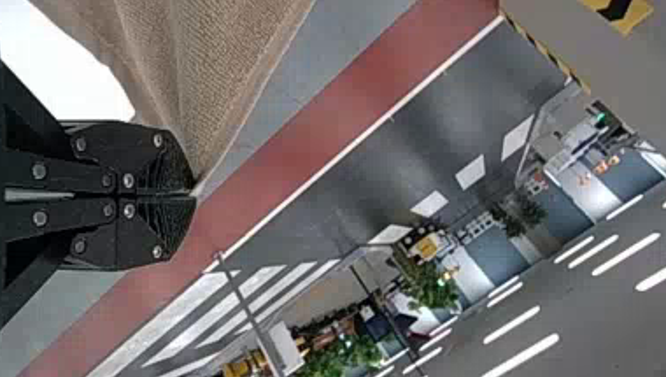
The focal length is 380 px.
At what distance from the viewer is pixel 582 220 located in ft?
40.470

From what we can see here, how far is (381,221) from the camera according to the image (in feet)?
19.280

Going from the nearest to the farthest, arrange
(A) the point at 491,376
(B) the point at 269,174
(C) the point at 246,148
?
(C) the point at 246,148 < (B) the point at 269,174 < (A) the point at 491,376

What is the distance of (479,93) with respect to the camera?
12.307ft

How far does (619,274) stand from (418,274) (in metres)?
3.742

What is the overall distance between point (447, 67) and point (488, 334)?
23.478 ft

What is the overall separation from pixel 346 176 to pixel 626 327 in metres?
3.599

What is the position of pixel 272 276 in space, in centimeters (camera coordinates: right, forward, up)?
(-76.5, 477.0, -110.5)

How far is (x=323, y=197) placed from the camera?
11.794 feet

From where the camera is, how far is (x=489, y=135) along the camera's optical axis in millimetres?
5398

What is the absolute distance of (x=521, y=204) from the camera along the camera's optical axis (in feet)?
43.330

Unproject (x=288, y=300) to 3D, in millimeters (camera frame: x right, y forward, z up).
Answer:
(-783, 6586, -1954)

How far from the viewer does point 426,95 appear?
120.67 inches

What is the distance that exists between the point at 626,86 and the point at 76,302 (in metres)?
3.571

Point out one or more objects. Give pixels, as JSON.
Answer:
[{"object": "towel", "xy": [200, 64]}]

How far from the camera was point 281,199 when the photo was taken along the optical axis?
10.058ft

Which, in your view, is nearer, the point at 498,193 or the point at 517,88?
the point at 517,88

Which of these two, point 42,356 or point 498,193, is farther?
point 498,193
